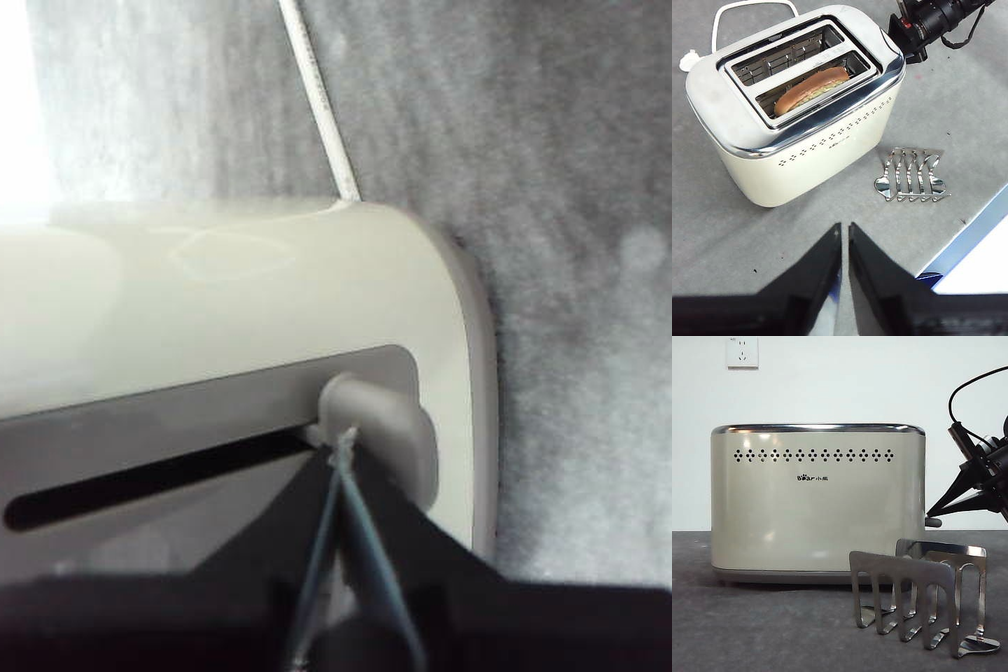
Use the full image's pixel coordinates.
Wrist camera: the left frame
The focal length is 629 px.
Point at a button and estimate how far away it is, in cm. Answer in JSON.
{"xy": [378, 413], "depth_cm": 13.4}
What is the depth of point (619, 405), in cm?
15.3
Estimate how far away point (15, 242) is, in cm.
12.7
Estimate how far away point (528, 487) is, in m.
0.181
